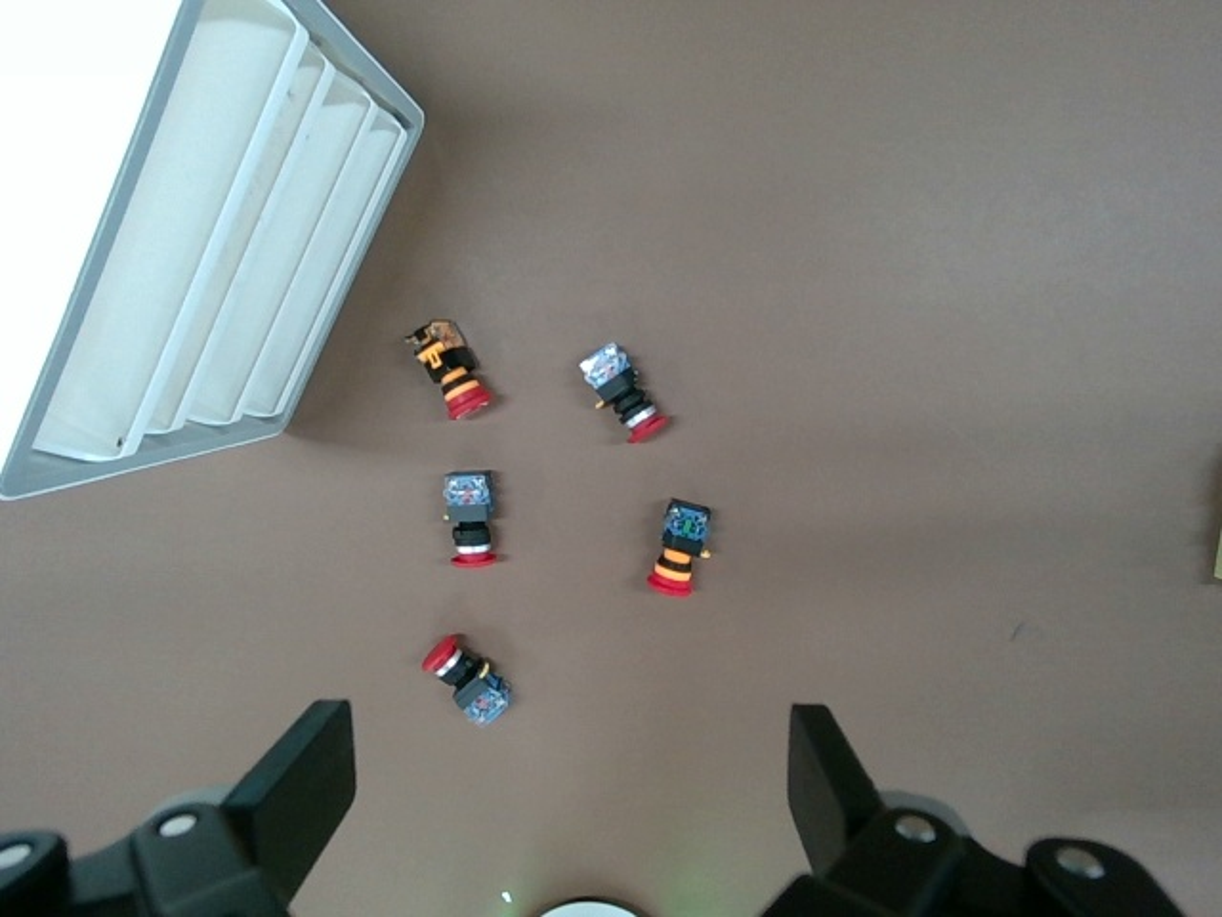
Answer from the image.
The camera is 0.616 m above the table.
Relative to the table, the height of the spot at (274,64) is 0.213 m.
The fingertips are 0.465 m off the table.
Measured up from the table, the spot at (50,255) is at 0.286 m.
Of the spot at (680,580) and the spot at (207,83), the spot at (680,580) is lower.
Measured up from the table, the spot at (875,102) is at 0.000 m.
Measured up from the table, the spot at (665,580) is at 0.031 m.
